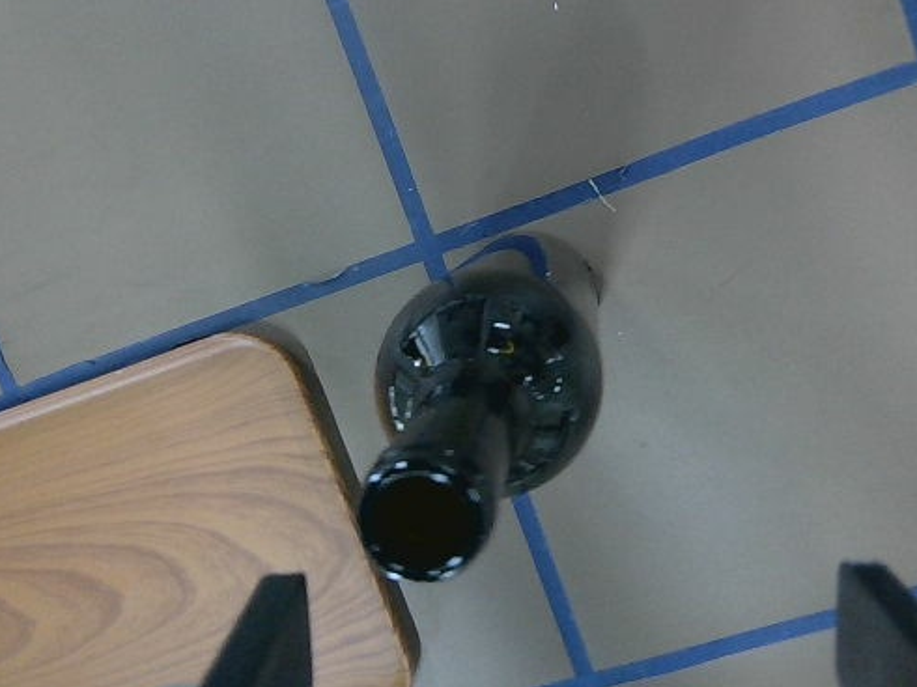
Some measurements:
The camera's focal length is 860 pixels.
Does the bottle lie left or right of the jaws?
Confirmed: left.
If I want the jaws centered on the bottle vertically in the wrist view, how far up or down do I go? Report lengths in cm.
A correction of 1.2 cm up.
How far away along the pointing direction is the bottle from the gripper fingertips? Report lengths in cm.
Still 8.3 cm.
